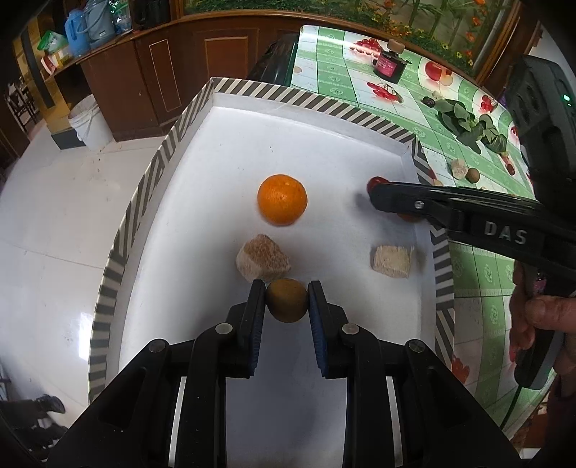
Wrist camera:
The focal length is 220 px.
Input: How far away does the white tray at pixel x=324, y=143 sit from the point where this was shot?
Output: approximately 0.204 m
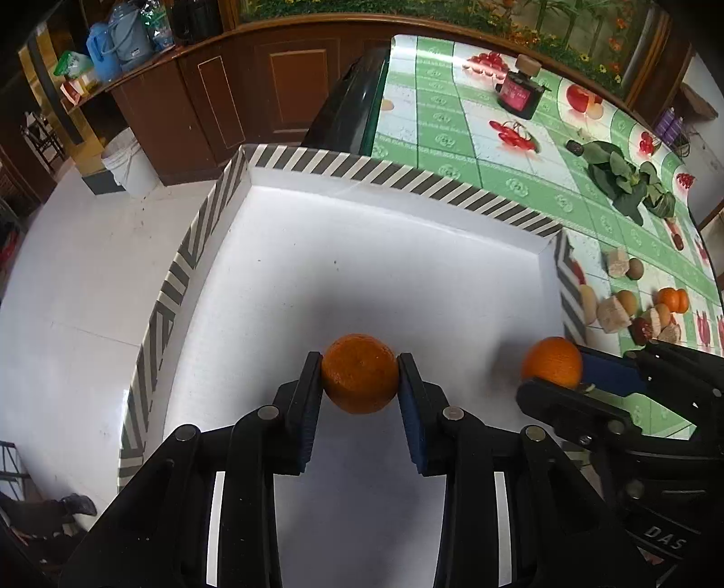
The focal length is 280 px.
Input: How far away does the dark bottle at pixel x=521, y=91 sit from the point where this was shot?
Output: approximately 0.244 m
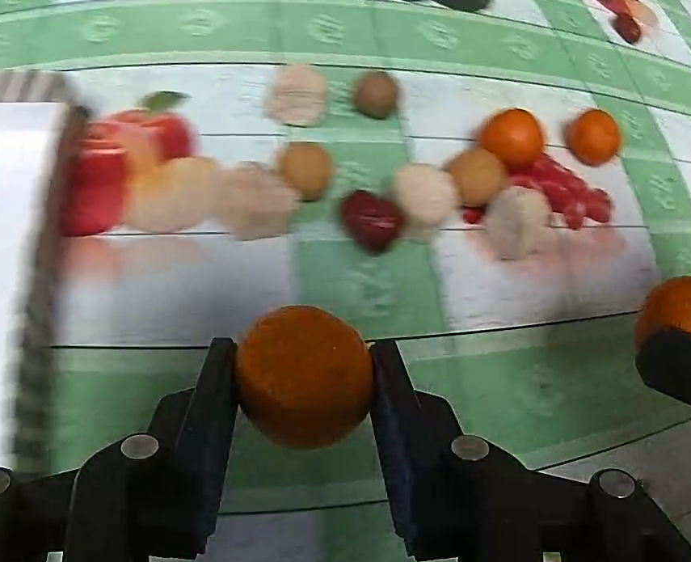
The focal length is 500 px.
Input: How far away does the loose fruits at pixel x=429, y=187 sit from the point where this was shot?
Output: approximately 0.198 m
